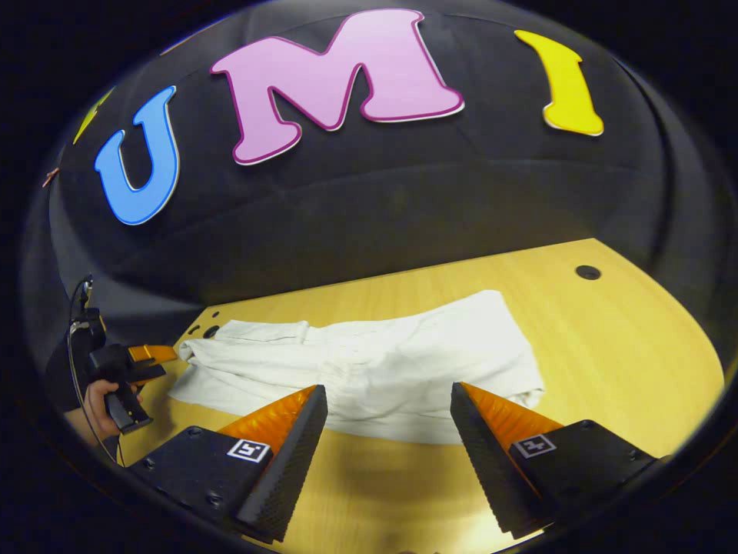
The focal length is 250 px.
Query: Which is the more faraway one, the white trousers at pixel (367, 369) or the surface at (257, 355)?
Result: surface at (257, 355)
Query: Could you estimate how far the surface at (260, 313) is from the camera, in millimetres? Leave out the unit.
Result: 542
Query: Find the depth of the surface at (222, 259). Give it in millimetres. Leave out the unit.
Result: 518
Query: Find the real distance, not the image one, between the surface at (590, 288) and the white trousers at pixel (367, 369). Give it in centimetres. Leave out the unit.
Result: 42.2
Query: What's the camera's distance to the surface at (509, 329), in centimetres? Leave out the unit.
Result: 28.6
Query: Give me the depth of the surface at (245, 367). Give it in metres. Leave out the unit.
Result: 0.378
